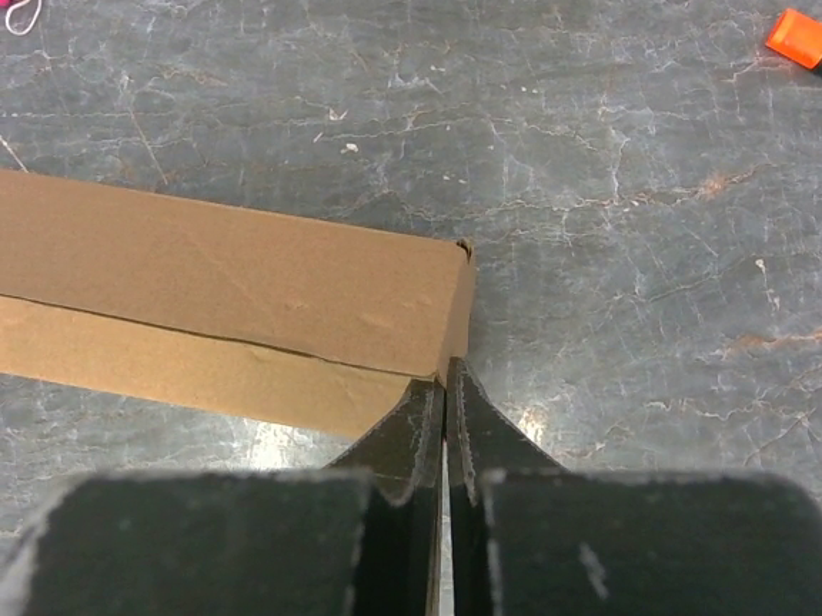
Query: Which side edge of the frame is the box located at (207,305) closest to: left or right?
(A) right
(B) left
Result: (B)
Query: If the two vertical halves of the frame changed places, would the part of the box located at (207,305) be found to the left of the centre line?
(A) no
(B) yes
Result: (A)
